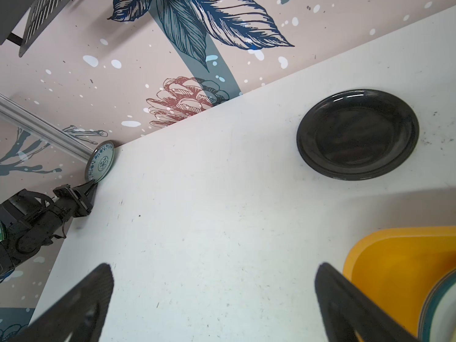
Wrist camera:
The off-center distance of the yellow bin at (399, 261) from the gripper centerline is 196 millimetres to the right.
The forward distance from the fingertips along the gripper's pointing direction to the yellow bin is 81 millimetres.
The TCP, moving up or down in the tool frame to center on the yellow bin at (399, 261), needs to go 101 millimetres down.
